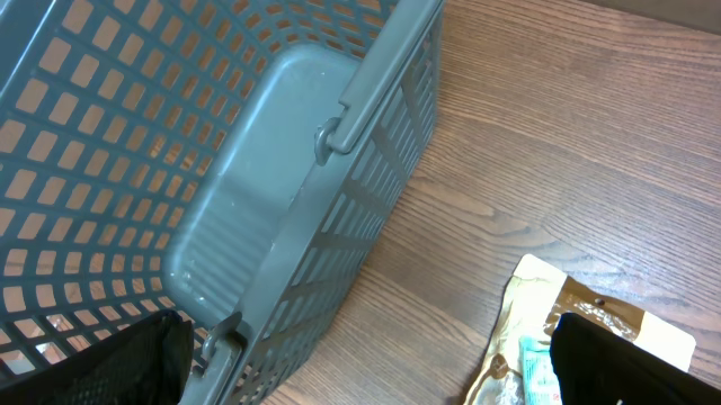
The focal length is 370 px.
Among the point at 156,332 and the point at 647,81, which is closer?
the point at 156,332

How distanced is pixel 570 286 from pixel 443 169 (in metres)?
0.173

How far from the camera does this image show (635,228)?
35.1 cm

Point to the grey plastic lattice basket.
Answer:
(282, 169)

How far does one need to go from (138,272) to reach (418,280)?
1.076 feet

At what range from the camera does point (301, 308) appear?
9.89 inches

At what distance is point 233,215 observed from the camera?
46.1 centimetres

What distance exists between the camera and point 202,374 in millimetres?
149

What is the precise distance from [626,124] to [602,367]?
0.384m

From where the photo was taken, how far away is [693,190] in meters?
0.343

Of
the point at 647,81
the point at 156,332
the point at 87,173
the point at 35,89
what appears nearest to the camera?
the point at 156,332

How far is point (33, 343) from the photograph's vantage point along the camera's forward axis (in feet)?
0.957

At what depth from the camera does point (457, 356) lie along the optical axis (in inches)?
14.83

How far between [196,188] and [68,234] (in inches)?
5.69

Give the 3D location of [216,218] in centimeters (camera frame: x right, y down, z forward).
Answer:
(-18.6, 1.9, 46.6)

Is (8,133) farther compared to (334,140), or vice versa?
(8,133)

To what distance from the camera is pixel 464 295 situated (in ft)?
1.262

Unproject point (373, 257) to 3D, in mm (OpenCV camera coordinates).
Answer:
(12, 61, 418)
